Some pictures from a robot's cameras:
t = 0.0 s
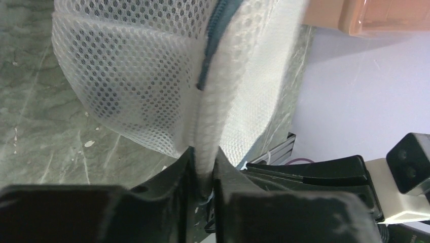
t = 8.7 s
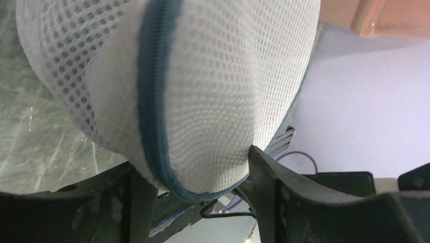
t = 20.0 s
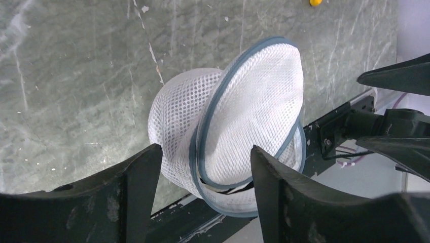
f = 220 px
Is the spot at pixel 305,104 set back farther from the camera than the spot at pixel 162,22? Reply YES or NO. YES
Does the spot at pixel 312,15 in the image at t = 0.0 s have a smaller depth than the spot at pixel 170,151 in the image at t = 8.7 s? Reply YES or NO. NO
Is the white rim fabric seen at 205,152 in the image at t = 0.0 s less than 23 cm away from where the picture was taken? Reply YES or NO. YES
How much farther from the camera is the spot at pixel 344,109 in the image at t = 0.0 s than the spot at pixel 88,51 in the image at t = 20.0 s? 32.5 cm
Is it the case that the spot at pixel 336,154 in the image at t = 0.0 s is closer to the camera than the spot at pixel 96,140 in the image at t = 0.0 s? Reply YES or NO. NO
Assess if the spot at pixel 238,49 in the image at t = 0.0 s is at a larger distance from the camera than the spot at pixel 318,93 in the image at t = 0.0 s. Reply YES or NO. NO
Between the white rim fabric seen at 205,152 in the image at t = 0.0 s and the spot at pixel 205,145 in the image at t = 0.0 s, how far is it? 0.4 cm
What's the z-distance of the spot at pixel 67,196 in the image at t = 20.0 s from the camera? 6.0 cm
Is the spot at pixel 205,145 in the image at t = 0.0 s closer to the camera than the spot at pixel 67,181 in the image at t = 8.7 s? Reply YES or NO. YES
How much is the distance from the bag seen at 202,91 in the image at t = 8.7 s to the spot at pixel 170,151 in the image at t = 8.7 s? 2.7 cm
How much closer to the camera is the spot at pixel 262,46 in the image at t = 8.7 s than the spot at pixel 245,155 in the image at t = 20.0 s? 12.8 cm
